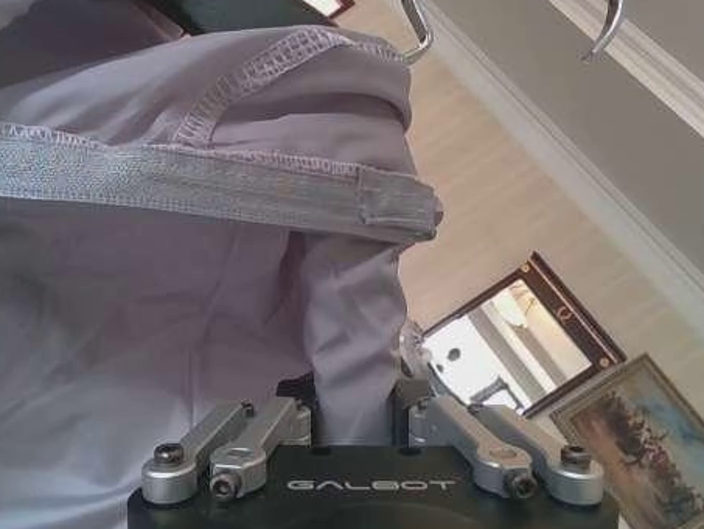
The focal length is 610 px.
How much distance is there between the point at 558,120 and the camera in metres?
3.740

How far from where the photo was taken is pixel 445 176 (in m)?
3.901

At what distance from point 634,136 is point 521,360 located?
4.307ft

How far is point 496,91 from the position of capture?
404.1 centimetres

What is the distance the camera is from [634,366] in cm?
331.6

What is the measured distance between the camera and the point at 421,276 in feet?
12.257

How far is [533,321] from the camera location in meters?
3.471

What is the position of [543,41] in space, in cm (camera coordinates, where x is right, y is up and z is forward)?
(103.9, 121.9, 333.1)

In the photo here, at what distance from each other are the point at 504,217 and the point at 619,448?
1.431m

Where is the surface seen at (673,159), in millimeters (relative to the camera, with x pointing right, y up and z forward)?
(1533, 503, 2955)

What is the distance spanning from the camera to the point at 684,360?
329.3cm

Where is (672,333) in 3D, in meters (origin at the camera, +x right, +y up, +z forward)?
(1.720, -0.371, 3.349)

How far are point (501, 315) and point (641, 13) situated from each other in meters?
1.670

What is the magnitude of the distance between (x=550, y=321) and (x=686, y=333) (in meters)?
0.693

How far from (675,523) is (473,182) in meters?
2.126

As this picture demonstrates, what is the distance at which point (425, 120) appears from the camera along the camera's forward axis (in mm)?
4076

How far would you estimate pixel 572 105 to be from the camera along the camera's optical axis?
3.497 meters

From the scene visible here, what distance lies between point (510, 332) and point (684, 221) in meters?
1.058
